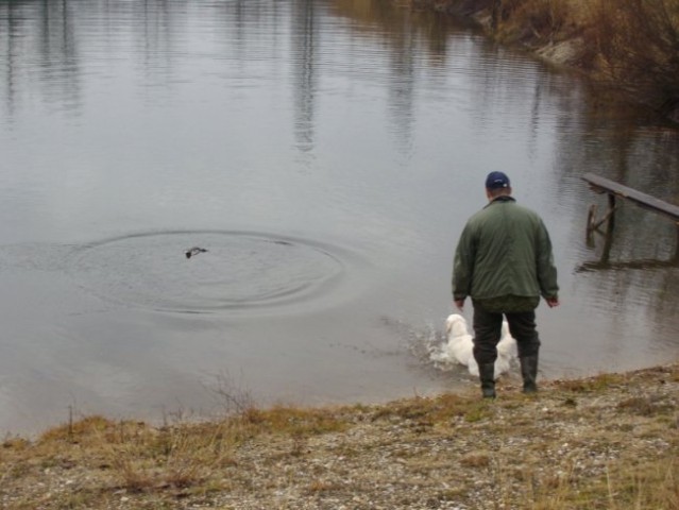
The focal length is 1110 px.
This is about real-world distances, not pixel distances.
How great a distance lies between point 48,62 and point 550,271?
33.0 m

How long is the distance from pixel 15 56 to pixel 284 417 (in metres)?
32.6

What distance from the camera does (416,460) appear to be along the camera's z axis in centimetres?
817

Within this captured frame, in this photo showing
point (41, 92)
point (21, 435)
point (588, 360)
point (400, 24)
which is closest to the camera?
point (21, 435)

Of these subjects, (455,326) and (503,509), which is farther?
(455,326)

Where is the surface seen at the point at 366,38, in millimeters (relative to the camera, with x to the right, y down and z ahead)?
(1231, -10023, 51375)

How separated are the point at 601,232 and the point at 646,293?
3.29 metres

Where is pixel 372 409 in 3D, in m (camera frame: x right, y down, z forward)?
(0.32, 1.48, 10.61)

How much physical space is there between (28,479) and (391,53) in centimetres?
3863

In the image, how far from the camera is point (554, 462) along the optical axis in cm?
788

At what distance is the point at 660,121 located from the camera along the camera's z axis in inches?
1224

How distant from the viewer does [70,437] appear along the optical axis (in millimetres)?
10023

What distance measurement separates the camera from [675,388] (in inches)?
407

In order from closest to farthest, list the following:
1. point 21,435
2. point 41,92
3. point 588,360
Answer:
point 21,435
point 588,360
point 41,92

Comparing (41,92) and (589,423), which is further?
(41,92)

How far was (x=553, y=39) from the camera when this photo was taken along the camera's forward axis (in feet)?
154

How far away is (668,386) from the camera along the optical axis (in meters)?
10.6

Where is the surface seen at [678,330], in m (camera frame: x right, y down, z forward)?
(4.40, 0.99, 14.38)

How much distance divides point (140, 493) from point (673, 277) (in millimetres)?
11164

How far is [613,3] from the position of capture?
32.8 meters

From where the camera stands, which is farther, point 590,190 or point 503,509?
point 590,190

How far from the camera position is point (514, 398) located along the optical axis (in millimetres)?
9852

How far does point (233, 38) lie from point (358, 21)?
11.0 m
